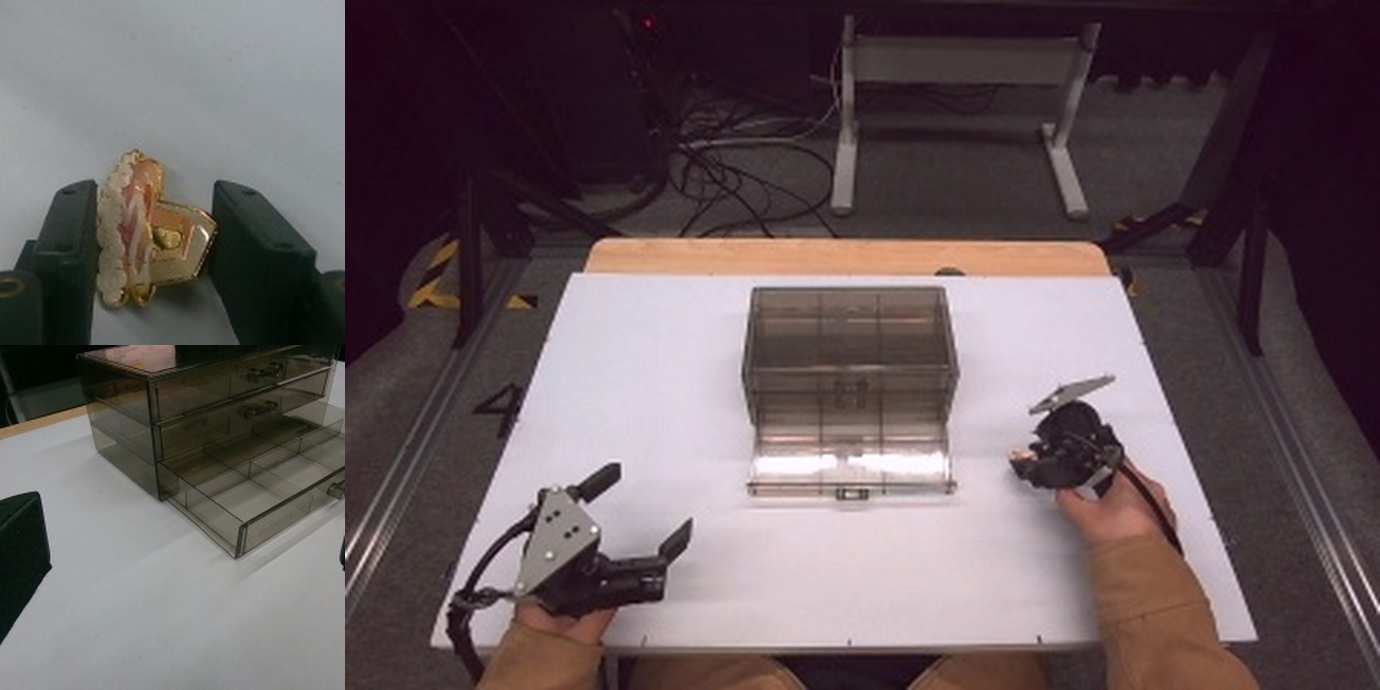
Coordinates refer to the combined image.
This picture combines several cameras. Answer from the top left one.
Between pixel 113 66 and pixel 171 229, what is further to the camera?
pixel 113 66

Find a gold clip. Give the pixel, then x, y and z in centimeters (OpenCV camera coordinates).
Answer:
(149, 234), at (-0.6, 1.5, 10.0)

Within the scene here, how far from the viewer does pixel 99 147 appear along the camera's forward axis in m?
0.114

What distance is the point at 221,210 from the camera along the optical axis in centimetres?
8.9

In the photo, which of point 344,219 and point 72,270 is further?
point 344,219

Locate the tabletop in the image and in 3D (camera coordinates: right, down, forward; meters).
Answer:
[332, 70], at (0.044, -0.028, 0.129)

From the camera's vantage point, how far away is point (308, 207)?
0.118 metres

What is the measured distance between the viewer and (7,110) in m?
0.113

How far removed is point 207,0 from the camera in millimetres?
130

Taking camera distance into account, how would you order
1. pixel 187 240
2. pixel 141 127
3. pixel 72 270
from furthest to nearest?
1. pixel 141 127
2. pixel 187 240
3. pixel 72 270

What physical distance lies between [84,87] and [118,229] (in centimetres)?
4.3

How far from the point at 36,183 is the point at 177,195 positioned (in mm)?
37

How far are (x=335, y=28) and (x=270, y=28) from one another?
19mm

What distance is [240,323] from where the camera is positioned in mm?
82

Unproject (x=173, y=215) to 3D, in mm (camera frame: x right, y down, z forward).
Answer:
(0, 9, 95)

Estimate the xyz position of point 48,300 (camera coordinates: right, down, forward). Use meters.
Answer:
(-0.020, 0.020, 0.065)

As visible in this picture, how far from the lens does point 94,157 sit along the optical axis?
4.44 inches

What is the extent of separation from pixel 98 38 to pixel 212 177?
5.1cm

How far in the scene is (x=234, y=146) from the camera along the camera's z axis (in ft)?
0.391
